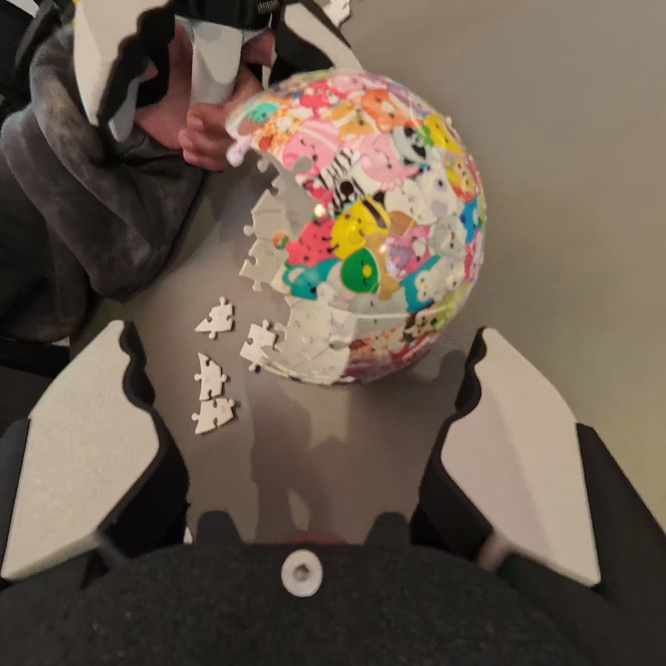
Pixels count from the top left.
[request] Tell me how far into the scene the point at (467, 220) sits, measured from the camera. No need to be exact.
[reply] Around 11 cm.
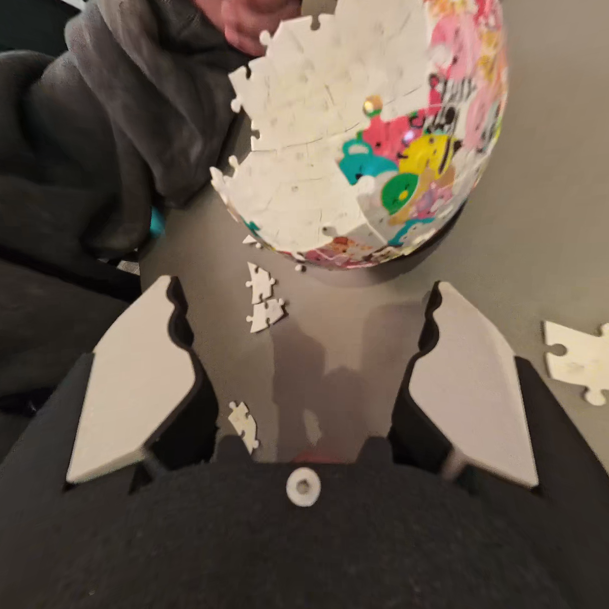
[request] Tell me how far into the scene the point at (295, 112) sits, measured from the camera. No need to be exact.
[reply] Around 13 cm.
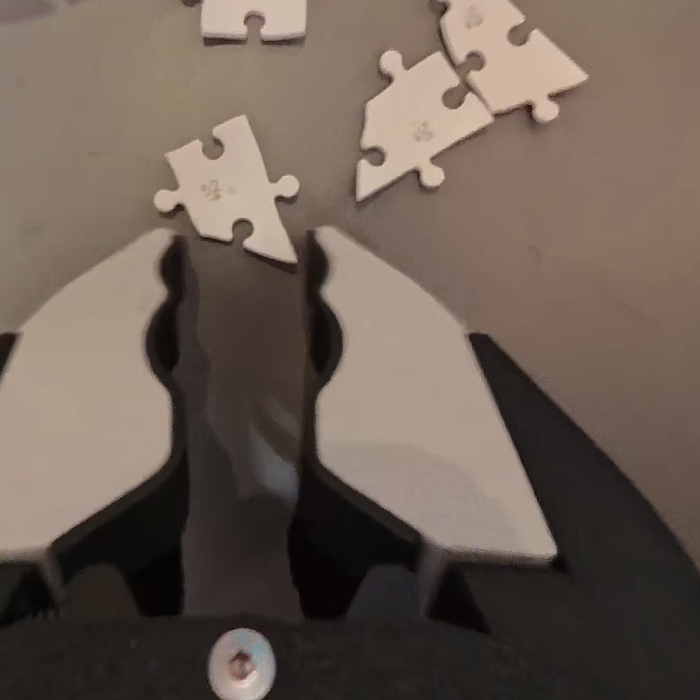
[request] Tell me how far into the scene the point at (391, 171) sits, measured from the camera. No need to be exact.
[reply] Around 14 cm.
